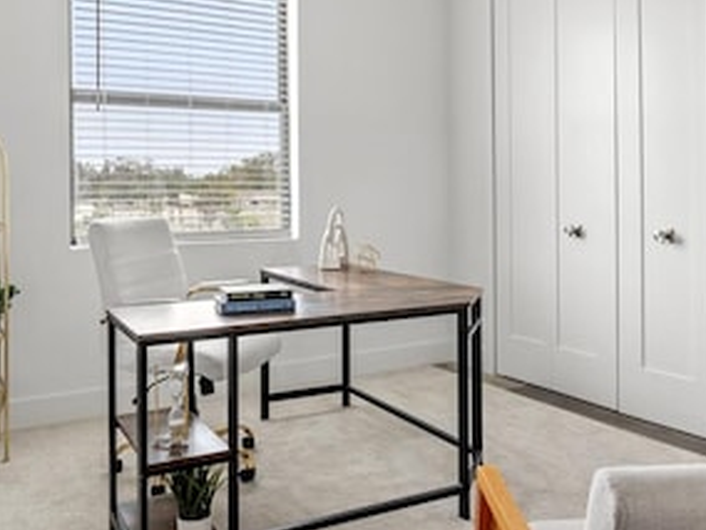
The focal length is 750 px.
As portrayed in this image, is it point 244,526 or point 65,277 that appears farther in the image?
point 65,277

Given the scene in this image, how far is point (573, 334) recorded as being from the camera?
14.1 ft

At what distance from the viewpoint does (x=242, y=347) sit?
3.13 metres

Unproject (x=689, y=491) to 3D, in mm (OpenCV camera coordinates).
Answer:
(405, 268, 944)

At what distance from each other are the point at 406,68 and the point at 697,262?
223 centimetres

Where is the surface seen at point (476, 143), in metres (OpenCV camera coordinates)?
(0.80, -0.81, 4.89)

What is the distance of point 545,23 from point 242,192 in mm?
2021

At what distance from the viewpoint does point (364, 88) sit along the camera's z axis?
473 cm

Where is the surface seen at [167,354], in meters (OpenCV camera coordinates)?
(-0.77, 0.36, 3.19)

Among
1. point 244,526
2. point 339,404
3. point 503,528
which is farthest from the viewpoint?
point 339,404

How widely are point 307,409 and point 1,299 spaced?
1634 mm

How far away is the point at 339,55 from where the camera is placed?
4616 mm

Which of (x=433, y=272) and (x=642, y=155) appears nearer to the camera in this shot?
(x=642, y=155)

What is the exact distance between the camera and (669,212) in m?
3.69

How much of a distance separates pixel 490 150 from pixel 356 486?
8.18 ft

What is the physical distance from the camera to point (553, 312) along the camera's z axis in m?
4.42

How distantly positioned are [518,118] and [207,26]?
1930 millimetres

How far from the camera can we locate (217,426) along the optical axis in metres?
3.64

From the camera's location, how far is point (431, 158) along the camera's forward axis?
16.6 feet

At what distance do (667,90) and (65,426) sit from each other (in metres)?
3.38

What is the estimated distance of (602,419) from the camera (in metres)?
3.90

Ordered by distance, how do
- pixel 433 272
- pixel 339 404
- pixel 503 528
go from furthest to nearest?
1. pixel 433 272
2. pixel 339 404
3. pixel 503 528

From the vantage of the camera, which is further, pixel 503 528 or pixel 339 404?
pixel 339 404
